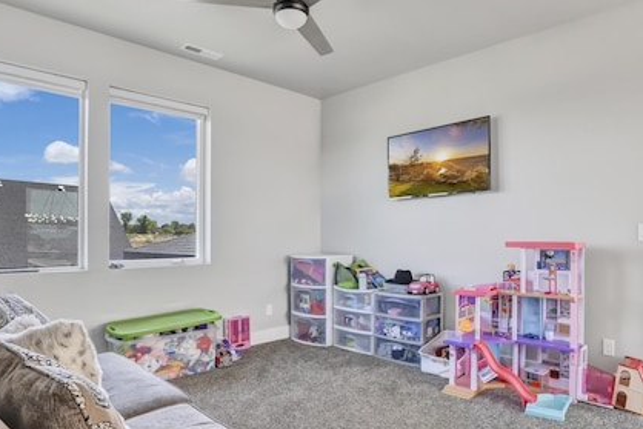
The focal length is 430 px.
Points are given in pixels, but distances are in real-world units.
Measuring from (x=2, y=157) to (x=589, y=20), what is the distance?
14.1 feet

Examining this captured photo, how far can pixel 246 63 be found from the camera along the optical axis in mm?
4068

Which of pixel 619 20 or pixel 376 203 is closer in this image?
pixel 619 20

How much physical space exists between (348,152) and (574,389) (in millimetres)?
3088

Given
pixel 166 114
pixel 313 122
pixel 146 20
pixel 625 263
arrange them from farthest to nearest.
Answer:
pixel 313 122, pixel 166 114, pixel 146 20, pixel 625 263

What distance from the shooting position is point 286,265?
4657 mm

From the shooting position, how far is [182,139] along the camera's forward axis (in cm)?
421

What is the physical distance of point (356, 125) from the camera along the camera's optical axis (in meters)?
4.61

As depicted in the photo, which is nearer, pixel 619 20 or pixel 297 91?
pixel 619 20

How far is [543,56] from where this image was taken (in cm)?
316

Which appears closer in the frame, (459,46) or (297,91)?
(459,46)

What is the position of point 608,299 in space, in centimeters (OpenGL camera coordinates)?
(201, -59, -273)

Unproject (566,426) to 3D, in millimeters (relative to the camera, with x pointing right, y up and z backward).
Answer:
(1418, -1227, -2239)

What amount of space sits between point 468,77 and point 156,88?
266 centimetres

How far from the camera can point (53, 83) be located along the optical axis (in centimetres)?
348

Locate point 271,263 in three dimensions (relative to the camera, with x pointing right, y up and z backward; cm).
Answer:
(-50, -53, -453)

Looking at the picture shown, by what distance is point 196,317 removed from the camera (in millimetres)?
3674

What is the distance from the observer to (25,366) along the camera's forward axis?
3.39 feet

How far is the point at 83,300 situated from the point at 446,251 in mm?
2964

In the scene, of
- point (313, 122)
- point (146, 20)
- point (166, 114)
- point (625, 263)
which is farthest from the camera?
point (313, 122)

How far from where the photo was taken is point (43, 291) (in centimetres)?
334

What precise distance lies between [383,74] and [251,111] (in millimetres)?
1363

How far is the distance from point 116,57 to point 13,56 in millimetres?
659
